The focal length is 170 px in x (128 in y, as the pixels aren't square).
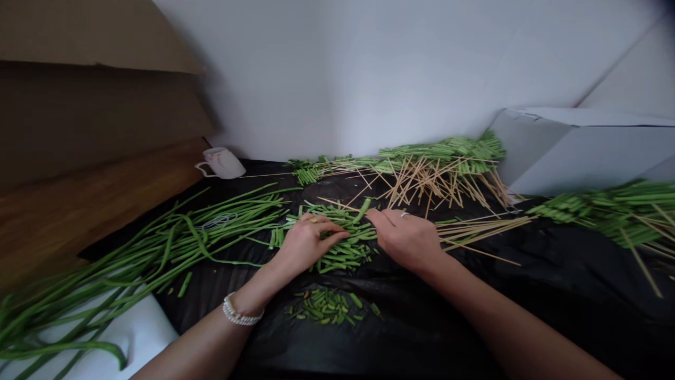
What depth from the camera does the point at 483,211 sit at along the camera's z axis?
1.239 ft

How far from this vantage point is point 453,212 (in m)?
0.376

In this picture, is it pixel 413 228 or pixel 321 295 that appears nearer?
pixel 413 228

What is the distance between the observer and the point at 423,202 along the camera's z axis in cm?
41.5

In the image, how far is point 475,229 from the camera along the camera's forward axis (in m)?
0.324

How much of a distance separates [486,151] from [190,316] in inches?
28.58

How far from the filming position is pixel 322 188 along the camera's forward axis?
50.7 cm

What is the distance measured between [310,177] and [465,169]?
1.420ft

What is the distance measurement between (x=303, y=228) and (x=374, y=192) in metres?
0.283

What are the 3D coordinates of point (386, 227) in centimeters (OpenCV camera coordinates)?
(6.1, 6.2, 20.5)

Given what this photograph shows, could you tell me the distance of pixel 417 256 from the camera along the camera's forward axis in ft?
0.632

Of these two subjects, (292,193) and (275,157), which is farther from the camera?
(275,157)

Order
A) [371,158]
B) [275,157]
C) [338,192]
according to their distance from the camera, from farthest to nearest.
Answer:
[275,157] > [371,158] > [338,192]

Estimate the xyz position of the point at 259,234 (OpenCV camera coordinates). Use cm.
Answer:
(-16.8, 12.8, 36.2)

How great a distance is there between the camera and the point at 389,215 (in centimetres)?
21.9

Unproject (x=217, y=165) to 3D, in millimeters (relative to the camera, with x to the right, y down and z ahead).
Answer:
(-377, -100, 537)

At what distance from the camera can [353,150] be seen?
61.9 centimetres

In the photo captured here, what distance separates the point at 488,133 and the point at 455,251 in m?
0.483

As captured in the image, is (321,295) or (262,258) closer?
(321,295)

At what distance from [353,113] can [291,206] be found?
17.42 inches

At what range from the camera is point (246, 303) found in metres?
0.194

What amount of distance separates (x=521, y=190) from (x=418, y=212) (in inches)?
10.20

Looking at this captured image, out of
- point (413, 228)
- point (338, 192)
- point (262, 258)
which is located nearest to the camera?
point (413, 228)
